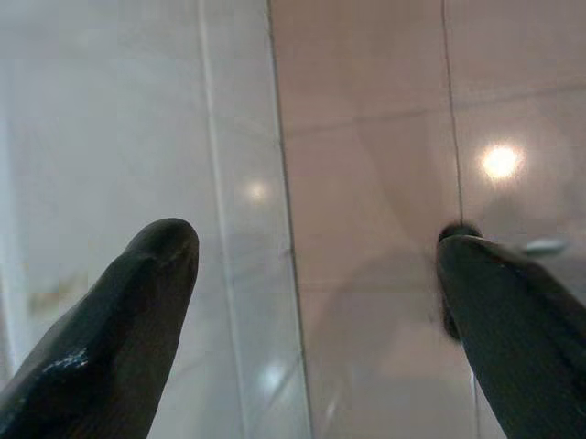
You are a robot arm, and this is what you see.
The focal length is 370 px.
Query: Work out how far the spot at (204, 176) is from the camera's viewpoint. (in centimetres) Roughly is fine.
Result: 40 centimetres
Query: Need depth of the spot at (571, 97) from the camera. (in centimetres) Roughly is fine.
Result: 55 centimetres
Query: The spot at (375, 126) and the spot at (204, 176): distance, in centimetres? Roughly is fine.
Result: 34 centimetres
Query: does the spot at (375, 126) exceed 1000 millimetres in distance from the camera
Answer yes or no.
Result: no
